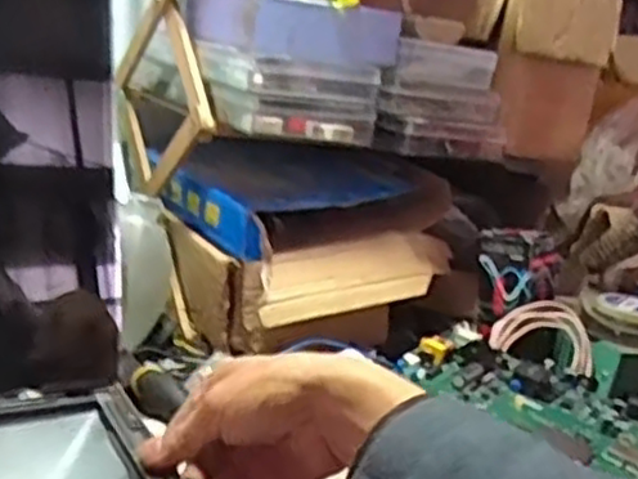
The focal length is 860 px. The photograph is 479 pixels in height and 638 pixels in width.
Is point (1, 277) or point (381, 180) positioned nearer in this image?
point (381, 180)

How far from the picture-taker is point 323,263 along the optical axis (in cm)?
71.3

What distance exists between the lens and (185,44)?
740mm

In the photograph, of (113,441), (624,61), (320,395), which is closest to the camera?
(320,395)

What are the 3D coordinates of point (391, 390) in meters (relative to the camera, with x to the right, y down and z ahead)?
(0.037, 0.077, 0.434)

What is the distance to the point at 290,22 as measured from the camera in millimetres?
642

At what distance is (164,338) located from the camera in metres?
0.73

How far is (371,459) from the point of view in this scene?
39.5 centimetres

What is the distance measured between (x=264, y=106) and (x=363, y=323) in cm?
20.4

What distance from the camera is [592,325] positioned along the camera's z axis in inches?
28.03

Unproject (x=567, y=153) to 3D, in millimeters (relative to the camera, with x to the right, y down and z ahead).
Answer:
(237, -81, 821)

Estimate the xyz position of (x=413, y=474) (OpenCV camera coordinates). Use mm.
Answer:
(42, 105, 379)

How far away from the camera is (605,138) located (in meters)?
0.83

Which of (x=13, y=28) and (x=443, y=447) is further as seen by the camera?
(x=13, y=28)

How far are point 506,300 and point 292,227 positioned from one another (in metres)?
0.20

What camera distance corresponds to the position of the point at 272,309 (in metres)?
0.67

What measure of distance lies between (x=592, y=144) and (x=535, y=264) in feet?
0.55

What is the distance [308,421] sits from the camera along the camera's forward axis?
45.2cm

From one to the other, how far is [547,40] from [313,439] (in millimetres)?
457

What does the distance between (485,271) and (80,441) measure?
1.221ft

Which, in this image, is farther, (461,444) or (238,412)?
(238,412)

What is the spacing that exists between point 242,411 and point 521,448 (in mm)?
153

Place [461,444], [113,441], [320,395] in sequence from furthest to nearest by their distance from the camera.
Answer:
[113,441] > [320,395] > [461,444]
